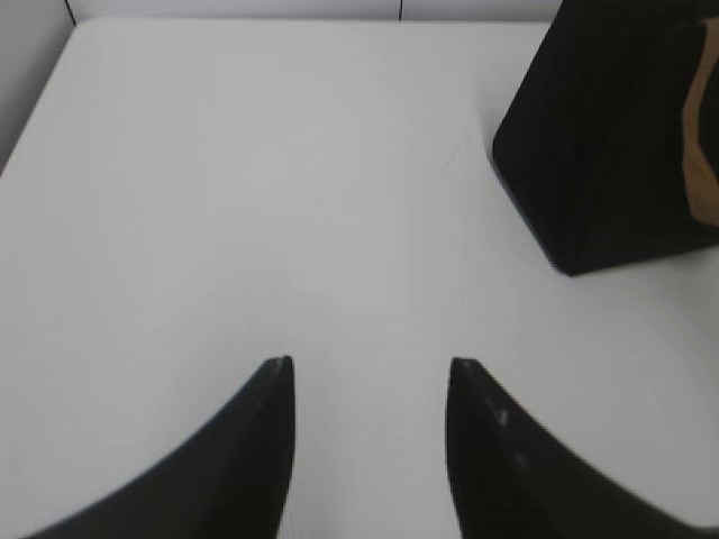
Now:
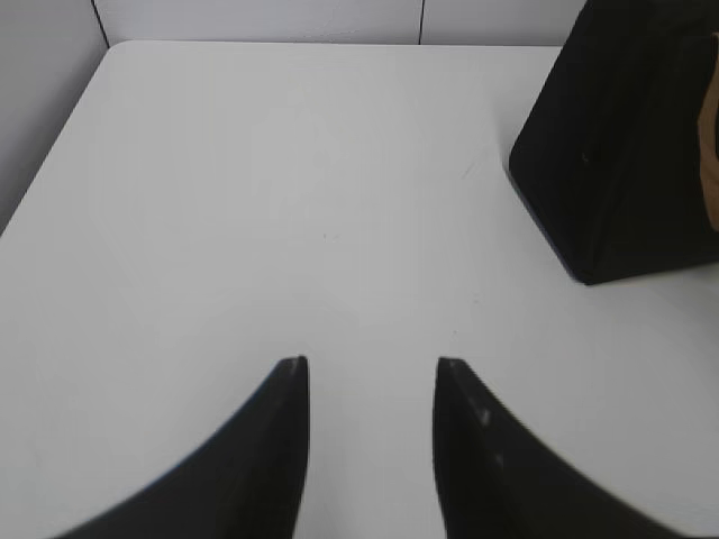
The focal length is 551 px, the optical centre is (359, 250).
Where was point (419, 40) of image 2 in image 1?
[400, 16]
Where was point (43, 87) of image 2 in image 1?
[8, 71]
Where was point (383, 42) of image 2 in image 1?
[364, 21]
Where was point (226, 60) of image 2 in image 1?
[201, 40]
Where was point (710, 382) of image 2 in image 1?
[690, 372]
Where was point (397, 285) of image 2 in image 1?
[381, 278]
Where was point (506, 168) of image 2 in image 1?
[489, 156]
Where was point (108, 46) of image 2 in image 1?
[74, 23]
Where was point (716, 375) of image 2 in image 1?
[695, 365]
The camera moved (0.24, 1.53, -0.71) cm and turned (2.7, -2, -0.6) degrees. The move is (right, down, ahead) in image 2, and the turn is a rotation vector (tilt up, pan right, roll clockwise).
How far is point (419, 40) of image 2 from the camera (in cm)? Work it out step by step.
In image 1: (400, 16)
Lens distortion: small
Corrected for the turn = (400, 16) rotated by (-2.7, 2, 0.6) degrees = (421, 46)
Shift in y = 46 − 40 = 6 px, too small to triangulate
Depth ≈ 70.4 cm
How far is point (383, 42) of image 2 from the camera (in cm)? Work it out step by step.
In image 1: (364, 21)
Lens distortion: small
Corrected for the turn = (364, 21) rotated by (-2.7, 2, 0.6) degrees = (385, 51)
Shift in y = 51 − 42 = 9 px, too small to triangulate
Depth ≈ 70.4 cm
